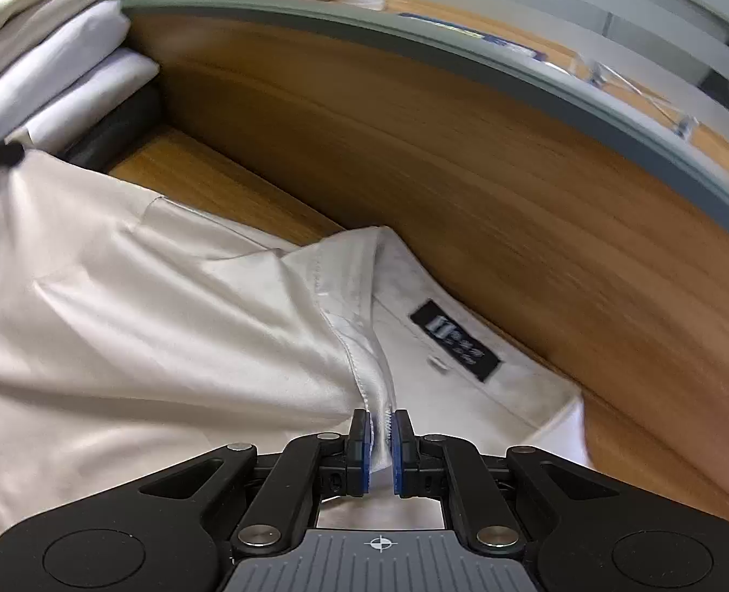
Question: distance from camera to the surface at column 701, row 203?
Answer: 0.10 metres.

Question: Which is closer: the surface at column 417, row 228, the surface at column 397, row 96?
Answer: The surface at column 397, row 96.

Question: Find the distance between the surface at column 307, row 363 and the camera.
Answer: 0.16 metres.

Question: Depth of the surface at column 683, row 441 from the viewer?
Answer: 0.16 metres.

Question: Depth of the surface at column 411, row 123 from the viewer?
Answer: 0.17 metres.

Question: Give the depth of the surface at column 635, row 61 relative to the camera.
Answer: 0.09 metres.

